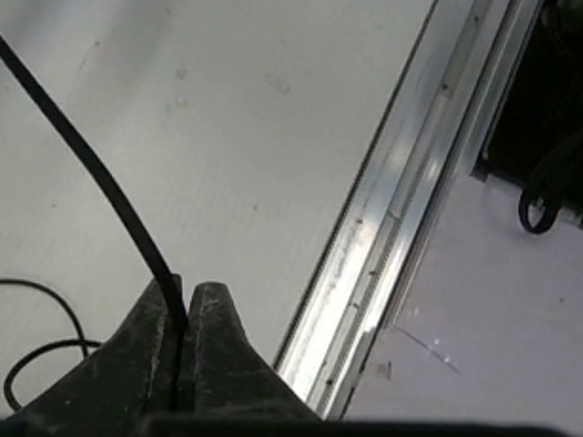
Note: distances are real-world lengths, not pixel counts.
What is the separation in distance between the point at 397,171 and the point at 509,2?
12.4 centimetres

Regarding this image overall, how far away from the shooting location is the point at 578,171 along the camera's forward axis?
0.411 m

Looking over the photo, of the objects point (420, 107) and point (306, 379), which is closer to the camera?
point (306, 379)

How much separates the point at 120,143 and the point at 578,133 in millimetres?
242

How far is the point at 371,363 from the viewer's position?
0.380 meters

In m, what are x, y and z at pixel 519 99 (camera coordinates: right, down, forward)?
(0.121, -0.064, 0.413)

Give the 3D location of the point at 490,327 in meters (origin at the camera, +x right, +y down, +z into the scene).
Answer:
(0.101, 0.056, 0.393)

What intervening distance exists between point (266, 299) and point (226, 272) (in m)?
0.024

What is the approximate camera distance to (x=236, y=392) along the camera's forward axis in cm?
8.9

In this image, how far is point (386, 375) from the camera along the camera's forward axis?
1.246 feet

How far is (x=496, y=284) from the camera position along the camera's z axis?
39.7cm

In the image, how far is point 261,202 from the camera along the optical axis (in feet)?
1.274

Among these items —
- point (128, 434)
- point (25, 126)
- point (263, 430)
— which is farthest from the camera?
point (25, 126)

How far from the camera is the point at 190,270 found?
377 mm

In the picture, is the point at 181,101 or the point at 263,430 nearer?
the point at 263,430

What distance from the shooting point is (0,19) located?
1.260ft

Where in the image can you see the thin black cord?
(42, 101)

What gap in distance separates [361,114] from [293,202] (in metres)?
0.061

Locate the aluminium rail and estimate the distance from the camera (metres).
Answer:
[443,113], 0.423 metres
